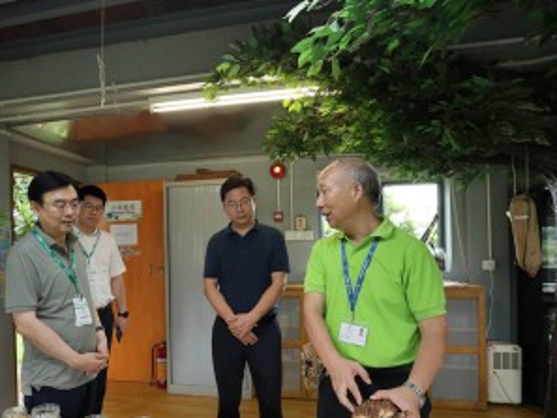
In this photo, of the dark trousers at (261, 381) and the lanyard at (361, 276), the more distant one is the dark trousers.
